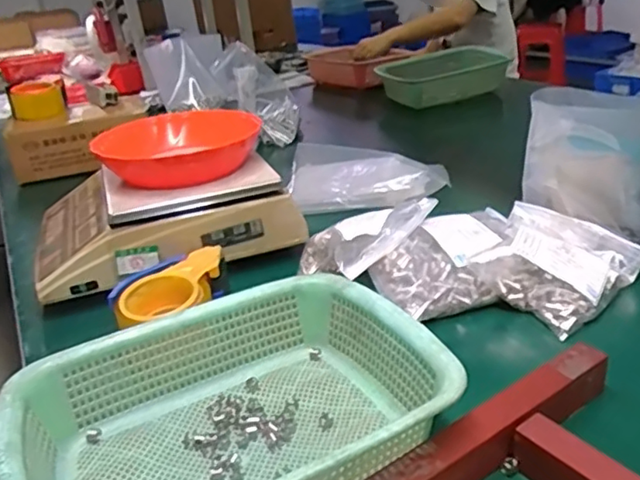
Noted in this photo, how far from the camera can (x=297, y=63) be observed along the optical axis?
196.4 cm

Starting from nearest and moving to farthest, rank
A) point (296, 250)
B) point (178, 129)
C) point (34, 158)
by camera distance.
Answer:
point (296, 250), point (178, 129), point (34, 158)

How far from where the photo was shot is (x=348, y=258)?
661 millimetres

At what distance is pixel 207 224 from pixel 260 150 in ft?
1.973

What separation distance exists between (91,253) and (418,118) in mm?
945

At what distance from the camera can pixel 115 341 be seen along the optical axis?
1.576ft

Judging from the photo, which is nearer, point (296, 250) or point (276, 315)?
point (276, 315)

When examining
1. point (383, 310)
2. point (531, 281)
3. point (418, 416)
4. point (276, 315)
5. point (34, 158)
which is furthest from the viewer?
point (34, 158)

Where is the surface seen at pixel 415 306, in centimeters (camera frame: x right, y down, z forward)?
(9.9, 6.9, 60.7)

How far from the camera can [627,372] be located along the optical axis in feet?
1.741

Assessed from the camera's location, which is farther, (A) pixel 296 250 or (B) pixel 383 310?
(A) pixel 296 250

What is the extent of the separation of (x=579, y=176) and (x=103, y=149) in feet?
1.820

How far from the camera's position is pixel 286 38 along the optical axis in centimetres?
243.0

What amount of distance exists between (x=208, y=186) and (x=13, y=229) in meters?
0.387

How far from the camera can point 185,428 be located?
0.481m

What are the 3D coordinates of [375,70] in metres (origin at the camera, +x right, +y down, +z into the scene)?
(0.137, -0.420, 1.450)

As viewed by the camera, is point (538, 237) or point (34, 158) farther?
point (34, 158)

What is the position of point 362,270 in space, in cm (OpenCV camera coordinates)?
(4.7, 3.4, 66.0)

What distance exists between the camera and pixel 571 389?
0.452 meters

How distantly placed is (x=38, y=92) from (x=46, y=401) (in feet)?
2.811

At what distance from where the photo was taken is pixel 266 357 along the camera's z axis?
0.548 metres

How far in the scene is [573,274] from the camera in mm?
578

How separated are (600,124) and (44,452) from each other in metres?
0.582
